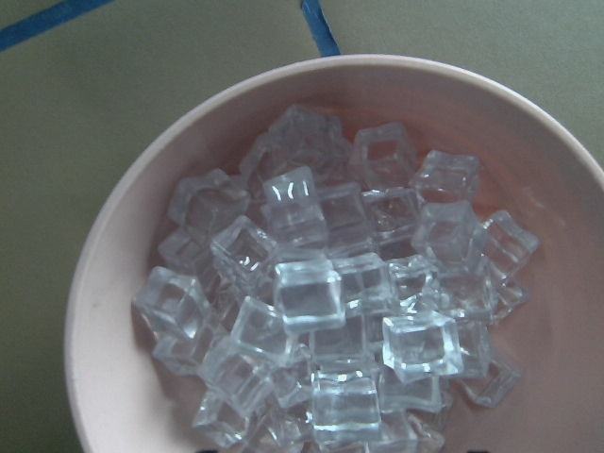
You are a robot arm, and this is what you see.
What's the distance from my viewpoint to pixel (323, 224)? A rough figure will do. Approx. 17 centimeters.
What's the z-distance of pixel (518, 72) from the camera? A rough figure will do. Approx. 24 centimeters.
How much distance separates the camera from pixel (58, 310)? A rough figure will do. Approx. 24 centimeters.
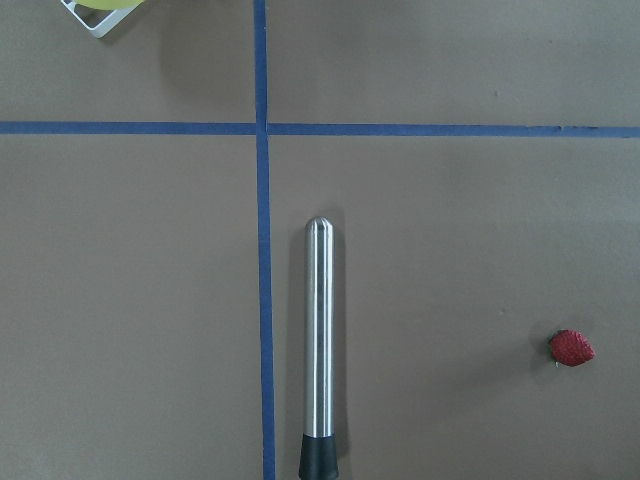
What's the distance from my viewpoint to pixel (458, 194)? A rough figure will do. Approx. 40 centimeters.
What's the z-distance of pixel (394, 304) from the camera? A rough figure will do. Approx. 39 centimeters.
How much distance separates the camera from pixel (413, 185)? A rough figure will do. Approx. 40 centimeters.
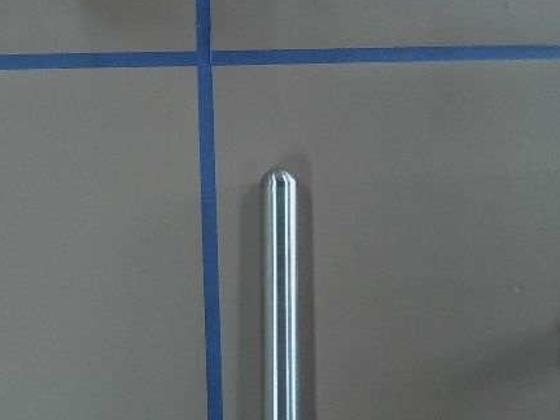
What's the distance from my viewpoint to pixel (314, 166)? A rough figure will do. Approx. 39 centimeters.
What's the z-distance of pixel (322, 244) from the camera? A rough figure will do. Approx. 40 centimeters.
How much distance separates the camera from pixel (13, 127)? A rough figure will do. Approx. 37 centimeters.
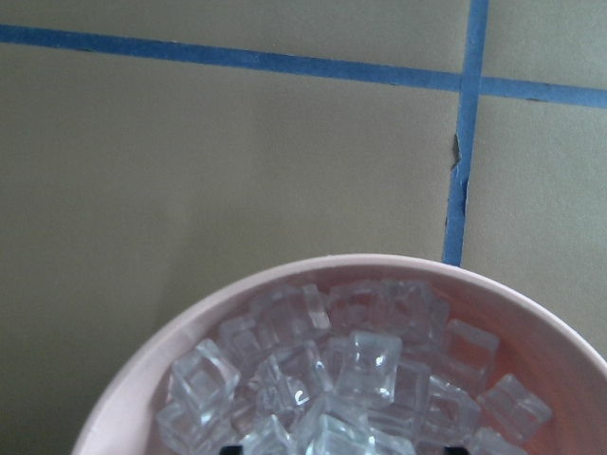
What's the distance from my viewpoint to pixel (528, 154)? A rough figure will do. Approx. 24 centimeters.
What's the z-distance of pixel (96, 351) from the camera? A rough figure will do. Approx. 24 centimeters.
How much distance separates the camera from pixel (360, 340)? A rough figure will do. Approx. 17 centimeters.
